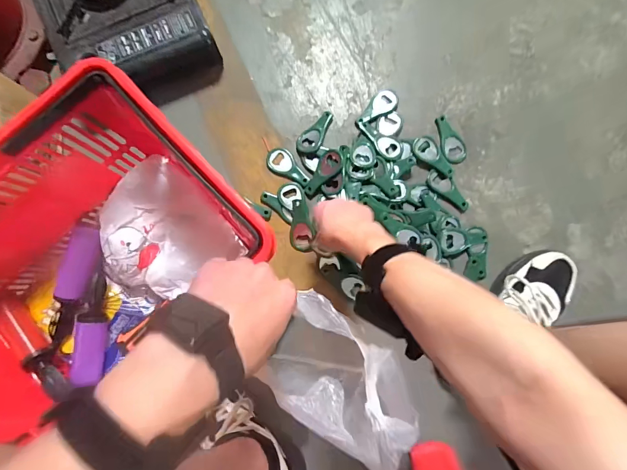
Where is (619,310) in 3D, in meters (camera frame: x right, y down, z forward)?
(0.555, 0.137, 0.641)

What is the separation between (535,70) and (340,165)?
0.434 metres

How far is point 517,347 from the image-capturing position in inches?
9.55

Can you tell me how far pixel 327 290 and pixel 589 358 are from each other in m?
0.400

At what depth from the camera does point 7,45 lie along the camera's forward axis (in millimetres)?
602

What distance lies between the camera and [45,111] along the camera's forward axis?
0.414 meters

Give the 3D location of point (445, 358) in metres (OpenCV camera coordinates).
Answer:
(0.106, 0.099, 0.282)

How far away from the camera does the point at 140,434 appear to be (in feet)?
0.578

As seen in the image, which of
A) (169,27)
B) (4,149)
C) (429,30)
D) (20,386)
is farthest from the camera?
(429,30)

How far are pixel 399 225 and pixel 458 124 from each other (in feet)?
0.824

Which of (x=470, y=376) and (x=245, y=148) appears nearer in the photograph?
(x=470, y=376)

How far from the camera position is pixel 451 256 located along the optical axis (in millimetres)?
655

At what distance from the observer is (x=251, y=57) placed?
0.672 m

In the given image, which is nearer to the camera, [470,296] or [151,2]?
[470,296]

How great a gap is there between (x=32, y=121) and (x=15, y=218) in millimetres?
338

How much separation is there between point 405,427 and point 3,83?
28.23 inches

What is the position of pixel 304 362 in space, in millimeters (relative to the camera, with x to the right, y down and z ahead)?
(-15, 229, 632)

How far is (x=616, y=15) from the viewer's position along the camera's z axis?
0.695 m

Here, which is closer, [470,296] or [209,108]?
[470,296]

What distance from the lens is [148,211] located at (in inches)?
22.91

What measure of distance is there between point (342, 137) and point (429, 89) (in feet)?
0.633

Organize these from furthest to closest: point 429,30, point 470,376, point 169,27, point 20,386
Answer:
point 429,30 > point 169,27 > point 20,386 > point 470,376

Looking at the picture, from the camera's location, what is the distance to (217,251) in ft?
1.985
